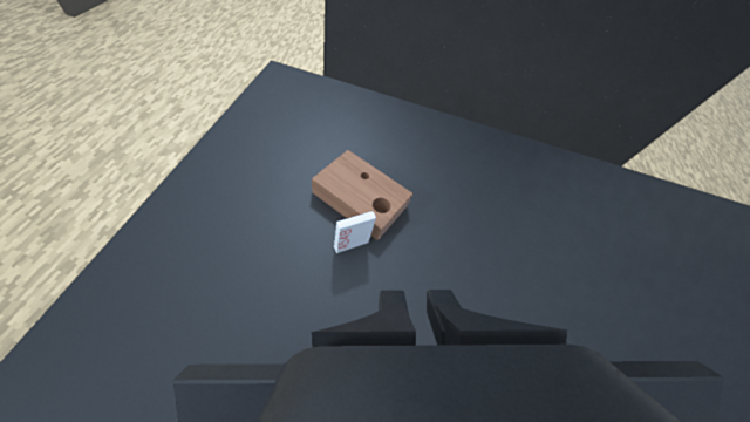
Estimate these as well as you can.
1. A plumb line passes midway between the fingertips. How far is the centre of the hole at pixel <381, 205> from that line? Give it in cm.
15
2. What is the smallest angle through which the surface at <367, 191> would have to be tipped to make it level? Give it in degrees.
0
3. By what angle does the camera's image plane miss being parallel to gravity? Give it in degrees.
55
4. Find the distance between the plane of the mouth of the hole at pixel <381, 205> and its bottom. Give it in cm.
2
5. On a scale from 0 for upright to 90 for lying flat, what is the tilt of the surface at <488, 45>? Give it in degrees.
0
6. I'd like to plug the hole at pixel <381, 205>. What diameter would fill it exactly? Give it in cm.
2
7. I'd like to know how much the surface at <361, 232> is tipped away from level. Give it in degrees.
90
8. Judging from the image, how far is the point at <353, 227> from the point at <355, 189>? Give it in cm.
7
